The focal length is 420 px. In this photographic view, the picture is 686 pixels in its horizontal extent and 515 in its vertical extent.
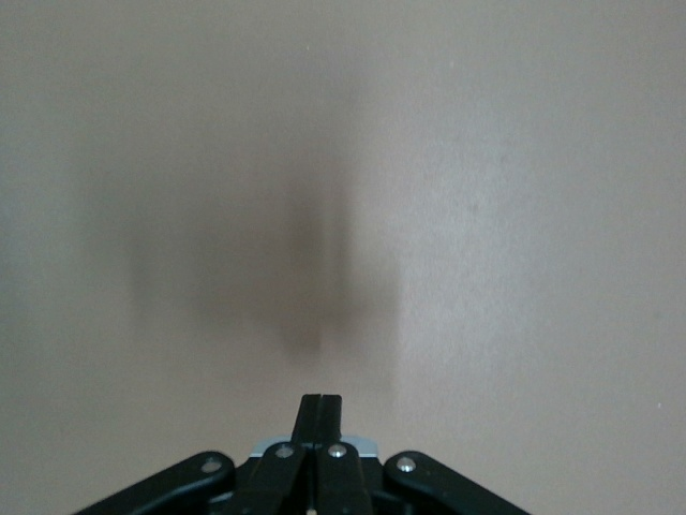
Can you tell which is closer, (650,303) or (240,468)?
(240,468)

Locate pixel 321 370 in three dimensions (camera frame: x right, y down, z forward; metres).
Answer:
(-0.011, 0.049, 0.188)

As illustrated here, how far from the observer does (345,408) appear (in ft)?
0.623

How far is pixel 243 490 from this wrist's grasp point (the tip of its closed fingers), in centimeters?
7.0

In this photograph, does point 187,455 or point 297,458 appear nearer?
point 297,458

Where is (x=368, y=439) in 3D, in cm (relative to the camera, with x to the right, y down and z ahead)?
(1.0, 7.8, 18.2)

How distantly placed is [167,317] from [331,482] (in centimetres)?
12.0

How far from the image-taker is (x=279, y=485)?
0.100 meters

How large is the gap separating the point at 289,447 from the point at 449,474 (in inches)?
1.76

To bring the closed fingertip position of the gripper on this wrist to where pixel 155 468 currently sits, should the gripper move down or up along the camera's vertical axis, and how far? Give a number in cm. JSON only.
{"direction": "down", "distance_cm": 3.7}

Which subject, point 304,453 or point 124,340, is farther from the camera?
point 124,340

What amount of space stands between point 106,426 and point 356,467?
146 mm

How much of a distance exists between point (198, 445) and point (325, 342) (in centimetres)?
8.0

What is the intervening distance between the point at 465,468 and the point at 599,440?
0.061 m

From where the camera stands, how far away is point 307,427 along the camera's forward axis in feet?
0.440

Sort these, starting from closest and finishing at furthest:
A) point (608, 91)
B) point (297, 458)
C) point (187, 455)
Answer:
point (297, 458) → point (608, 91) → point (187, 455)

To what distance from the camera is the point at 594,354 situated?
0.178 meters

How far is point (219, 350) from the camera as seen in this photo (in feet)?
0.620

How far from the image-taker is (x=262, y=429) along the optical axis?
19.4 cm

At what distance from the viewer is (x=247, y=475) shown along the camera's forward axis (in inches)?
4.43

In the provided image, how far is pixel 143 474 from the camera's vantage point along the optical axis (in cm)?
19.9

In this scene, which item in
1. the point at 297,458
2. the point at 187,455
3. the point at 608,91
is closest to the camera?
the point at 297,458

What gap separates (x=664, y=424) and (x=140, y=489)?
0.679 feet

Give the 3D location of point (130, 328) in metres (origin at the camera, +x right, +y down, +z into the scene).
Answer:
(-0.098, 0.030, 0.188)

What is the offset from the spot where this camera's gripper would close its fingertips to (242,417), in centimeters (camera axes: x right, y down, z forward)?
(-3.8, 1.0, 2.9)

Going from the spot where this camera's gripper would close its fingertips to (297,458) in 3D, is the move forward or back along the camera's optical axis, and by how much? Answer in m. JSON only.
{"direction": "back", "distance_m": 0.050}

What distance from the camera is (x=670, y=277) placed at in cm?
17.0
